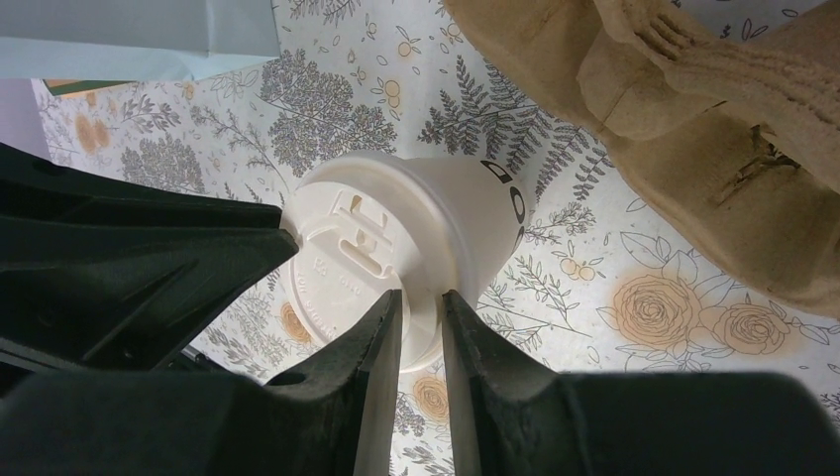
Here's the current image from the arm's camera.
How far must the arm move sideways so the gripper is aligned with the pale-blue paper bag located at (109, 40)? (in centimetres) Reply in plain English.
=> The sideways correction needed to align the end effector with the pale-blue paper bag located at (109, 40) is 16.0 cm to the left.
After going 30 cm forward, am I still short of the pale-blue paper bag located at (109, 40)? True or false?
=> false
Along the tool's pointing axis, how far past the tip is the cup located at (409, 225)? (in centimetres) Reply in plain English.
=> Looking down the gripper's axis, the fingertips are behind the cup located at (409, 225) by 1.3 cm.
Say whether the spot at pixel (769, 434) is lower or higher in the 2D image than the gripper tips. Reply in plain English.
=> In the 2D image, the spot at pixel (769, 434) appears lower than the gripper tips.
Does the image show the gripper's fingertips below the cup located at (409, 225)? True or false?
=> True.
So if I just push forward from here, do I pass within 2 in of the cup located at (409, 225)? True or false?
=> true
